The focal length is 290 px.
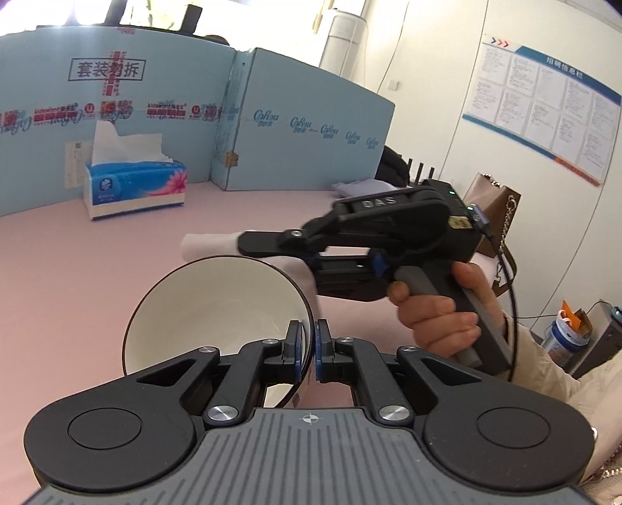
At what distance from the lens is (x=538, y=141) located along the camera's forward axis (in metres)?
1.435

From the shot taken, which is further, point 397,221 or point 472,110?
point 472,110

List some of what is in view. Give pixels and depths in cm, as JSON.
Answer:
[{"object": "white bowl", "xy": [218, 307], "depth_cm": 17.2}, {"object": "brown bag", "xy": [494, 206], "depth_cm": 57.9}, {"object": "pink table", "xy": [78, 272], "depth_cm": 23.0}, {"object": "blue tissue box", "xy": [134, 185], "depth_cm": 34.5}]

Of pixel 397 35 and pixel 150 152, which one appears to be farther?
pixel 397 35

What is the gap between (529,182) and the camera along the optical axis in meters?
1.553

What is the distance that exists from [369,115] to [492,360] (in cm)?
68.5

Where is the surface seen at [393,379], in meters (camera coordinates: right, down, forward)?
(0.023, 0.033, 0.074)

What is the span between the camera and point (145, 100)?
14.70 inches

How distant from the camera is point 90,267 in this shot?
0.243 m

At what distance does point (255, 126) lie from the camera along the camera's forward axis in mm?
503

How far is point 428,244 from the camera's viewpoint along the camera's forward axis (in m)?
0.215

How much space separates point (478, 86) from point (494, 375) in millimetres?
2277

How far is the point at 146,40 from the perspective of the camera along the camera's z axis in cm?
31.1

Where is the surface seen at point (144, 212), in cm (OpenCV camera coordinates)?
(-24.8, -7.2, 38.1)

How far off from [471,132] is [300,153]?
5.925 ft

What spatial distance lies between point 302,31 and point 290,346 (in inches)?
120.76

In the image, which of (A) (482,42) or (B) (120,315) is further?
(A) (482,42)

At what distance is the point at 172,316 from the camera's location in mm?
161
